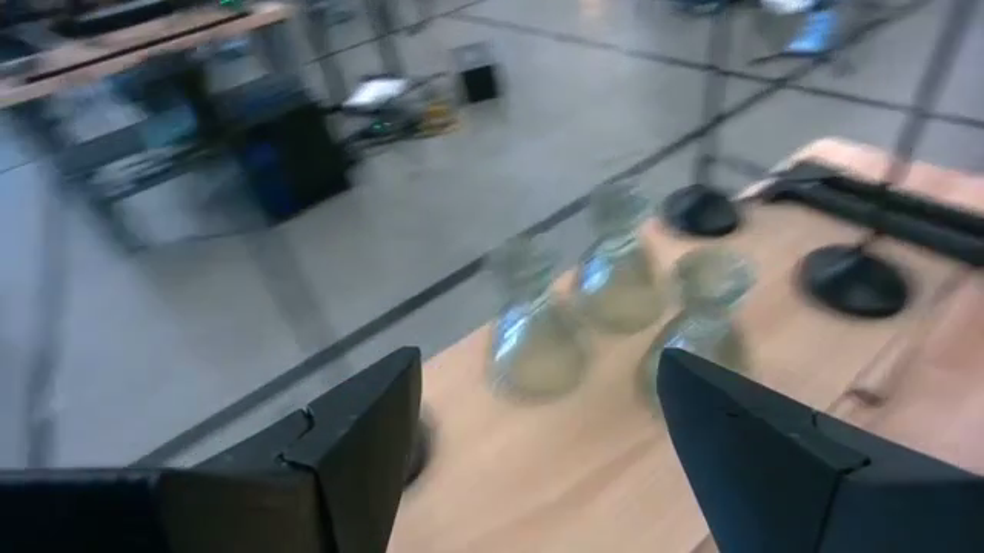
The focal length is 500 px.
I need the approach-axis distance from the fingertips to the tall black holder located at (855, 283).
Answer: 8.3 inches.
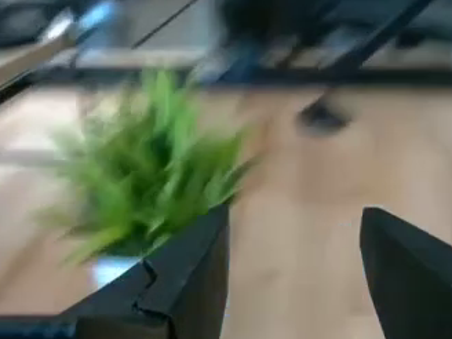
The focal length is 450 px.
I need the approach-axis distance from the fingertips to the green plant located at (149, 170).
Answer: 4.7 inches.
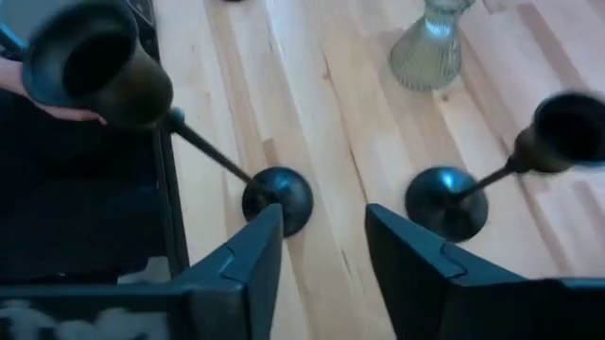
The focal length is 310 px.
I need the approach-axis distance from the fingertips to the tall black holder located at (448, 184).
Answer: 5.6 inches.
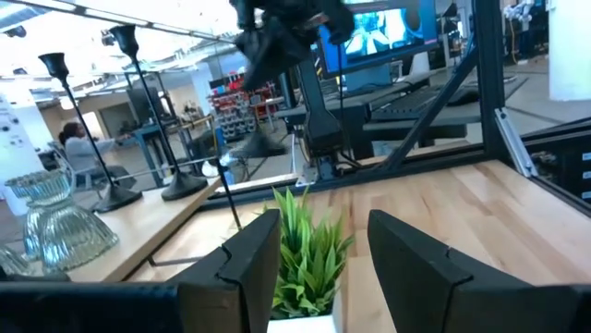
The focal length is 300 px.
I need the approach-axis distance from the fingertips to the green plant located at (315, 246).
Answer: 5.1 inches.
